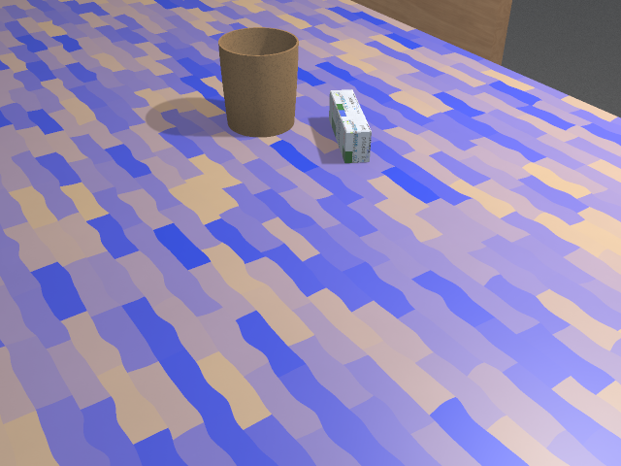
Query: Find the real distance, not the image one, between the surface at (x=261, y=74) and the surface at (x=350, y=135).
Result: about 0.088 m
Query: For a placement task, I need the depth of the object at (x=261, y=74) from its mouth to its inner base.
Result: about 0.069 m
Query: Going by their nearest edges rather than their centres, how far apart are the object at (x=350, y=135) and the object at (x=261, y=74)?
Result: about 0.029 m
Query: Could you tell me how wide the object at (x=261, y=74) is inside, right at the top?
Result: about 0.063 m
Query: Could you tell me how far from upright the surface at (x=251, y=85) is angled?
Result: about 3 degrees
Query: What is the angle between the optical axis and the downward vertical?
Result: about 55 degrees
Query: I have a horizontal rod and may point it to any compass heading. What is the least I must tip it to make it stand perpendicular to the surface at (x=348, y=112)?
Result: about 90 degrees
